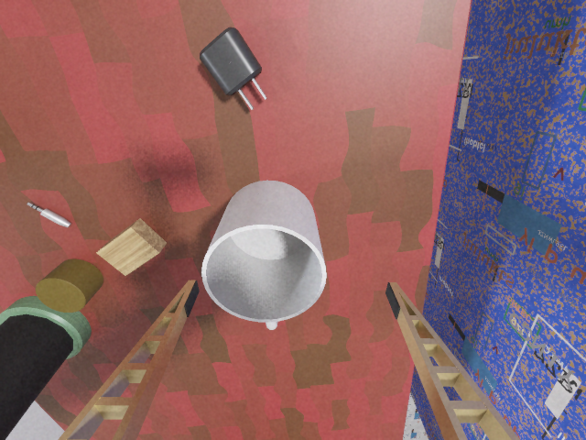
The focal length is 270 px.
Say whether the mug at x=265, y=258 is located less than 50 centimeters from the camera that shot this. Reply YES or NO. YES.
Camera-to-point at x=476, y=164 range? (in centimetres) 51.6 centimeters.
Please determine whether the cylinder at x=70, y=286 is closer to the camera than the plug at x=232, y=63. Reply YES or NO. NO.
How far does the block at x=132, y=247 lie from the point of view of this shot? (in centimetres) 25.8 centimeters.
how about the point at x=391, y=115, is it farther than 10 centimeters from the camera
Reply YES or NO. YES.
What is the distance between the plug at x=232, y=63 and the cylinder at x=70, y=286, measured point to point? (in centimetres) 25.5 centimeters.
